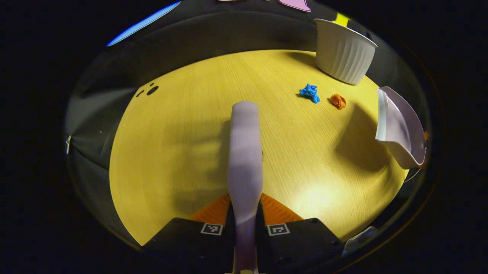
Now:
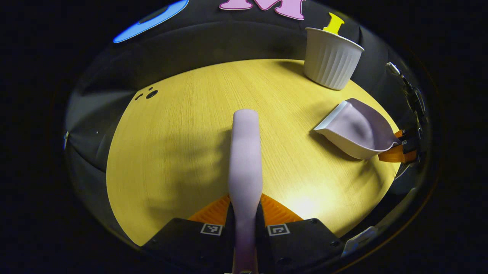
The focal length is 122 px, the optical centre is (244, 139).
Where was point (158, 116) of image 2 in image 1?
[157, 114]
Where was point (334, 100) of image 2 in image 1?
[349, 95]
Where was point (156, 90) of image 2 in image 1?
[157, 86]
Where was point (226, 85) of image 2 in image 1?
[230, 78]
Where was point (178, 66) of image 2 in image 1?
[179, 60]
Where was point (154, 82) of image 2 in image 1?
[155, 78]
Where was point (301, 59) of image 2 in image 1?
[312, 50]
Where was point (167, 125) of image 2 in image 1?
[166, 125]
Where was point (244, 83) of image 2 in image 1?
[250, 76]
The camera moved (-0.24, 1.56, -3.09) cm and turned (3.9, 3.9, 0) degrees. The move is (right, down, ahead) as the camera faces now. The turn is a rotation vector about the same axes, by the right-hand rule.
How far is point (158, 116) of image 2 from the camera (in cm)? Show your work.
Same point in image 1: (157, 114)
Lens distortion: too large to triangulate
Estimated depth ≈ 25.6 cm
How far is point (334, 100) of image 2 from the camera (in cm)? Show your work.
Same point in image 1: (349, 95)
Lens distortion: too large to triangulate
Estimated depth ≈ 27.3 cm
